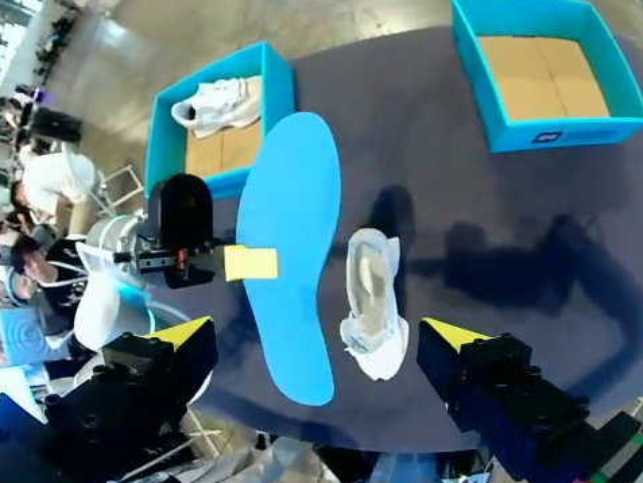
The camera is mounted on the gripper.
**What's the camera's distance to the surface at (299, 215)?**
202 mm.

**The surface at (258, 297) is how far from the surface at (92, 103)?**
4391 mm.

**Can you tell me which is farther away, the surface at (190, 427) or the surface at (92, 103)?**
The surface at (92, 103).

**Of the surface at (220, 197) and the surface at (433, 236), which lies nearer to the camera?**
The surface at (433, 236).

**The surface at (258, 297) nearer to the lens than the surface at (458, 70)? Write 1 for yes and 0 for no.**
1

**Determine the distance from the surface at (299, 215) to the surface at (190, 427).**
2547 mm.

